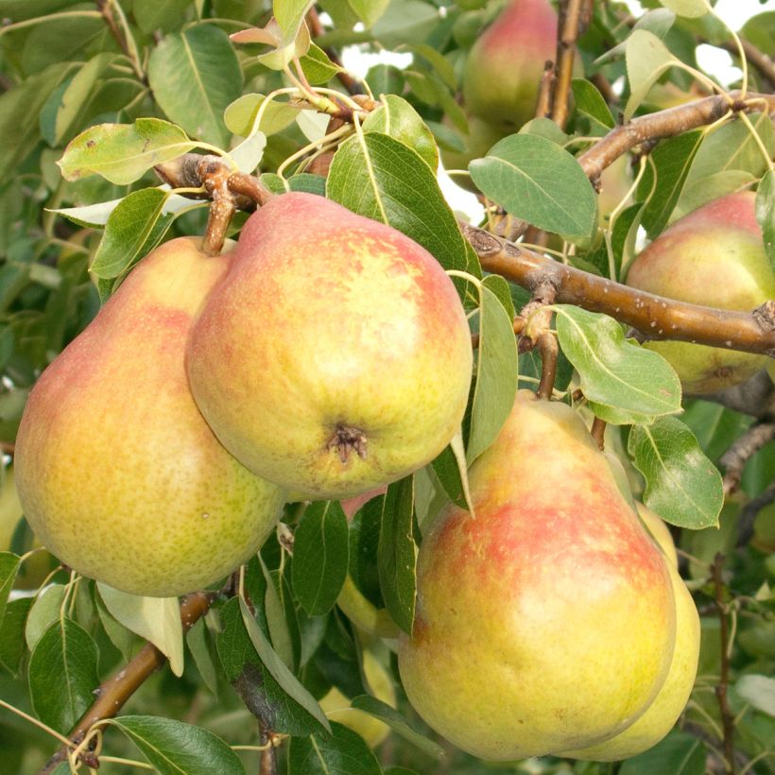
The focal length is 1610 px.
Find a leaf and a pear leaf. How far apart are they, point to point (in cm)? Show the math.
Leaf: at (492, 373), depth ≈ 46.0 cm
Pear leaf: at (398, 552), depth ≈ 47.6 cm
Gap in the image plane ≈ 5.9 cm
Depth gap = 47.6 - 46.0 = 1.6 cm
Straight-line distance = √(gap in the image plane² + depth gap²) = √(5.9² + 1.6²) = 6.1 cm
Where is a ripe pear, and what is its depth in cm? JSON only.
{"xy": [538, 600], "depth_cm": 45.3}
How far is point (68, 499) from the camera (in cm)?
42.4
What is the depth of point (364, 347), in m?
0.39
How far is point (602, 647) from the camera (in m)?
0.45
